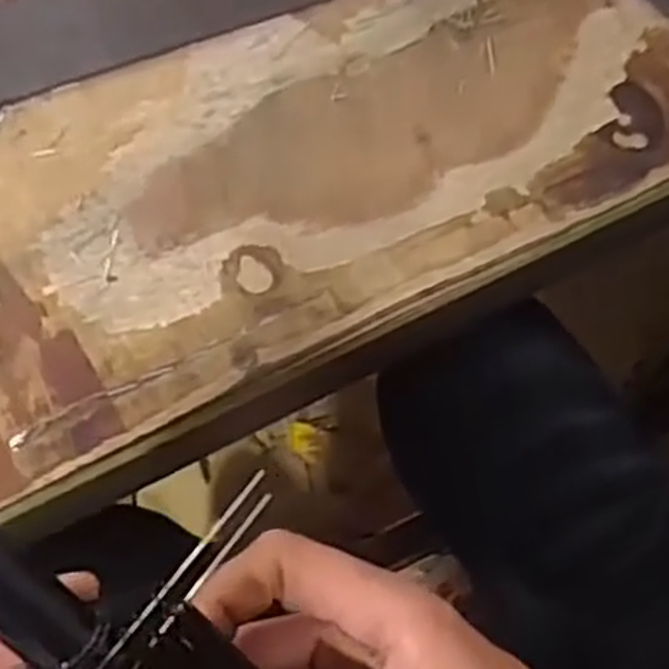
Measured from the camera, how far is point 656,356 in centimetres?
108.7

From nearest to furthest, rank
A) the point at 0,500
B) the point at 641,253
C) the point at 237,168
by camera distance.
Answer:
1. the point at 0,500
2. the point at 237,168
3. the point at 641,253

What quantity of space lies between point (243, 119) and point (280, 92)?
0.067 ft

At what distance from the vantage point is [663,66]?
0.403 m

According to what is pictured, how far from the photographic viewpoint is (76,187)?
16.42 inches

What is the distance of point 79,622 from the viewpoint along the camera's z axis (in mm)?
218

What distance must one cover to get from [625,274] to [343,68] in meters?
0.736

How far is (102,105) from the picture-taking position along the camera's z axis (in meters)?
0.431

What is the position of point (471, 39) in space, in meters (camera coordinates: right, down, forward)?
(0.060, -0.127, 0.424)

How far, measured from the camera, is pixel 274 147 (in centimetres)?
41.5

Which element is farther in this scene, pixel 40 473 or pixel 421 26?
pixel 421 26

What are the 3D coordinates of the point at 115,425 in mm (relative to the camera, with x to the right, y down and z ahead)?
(-84, 36, 371)

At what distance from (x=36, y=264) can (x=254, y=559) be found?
0.194 metres

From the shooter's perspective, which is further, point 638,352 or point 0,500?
point 638,352

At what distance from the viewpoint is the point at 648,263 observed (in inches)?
41.88

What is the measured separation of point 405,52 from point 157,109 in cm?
11.0

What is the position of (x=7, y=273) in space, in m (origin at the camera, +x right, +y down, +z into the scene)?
(-0.132, -0.023, 0.404)

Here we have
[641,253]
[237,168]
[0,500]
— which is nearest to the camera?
[0,500]

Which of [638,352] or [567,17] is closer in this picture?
[567,17]

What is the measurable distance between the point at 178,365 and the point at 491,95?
174 millimetres

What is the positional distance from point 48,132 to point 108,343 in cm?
10.3

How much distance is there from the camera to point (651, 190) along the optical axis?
1.262ft

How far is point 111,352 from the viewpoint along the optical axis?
38.4 centimetres
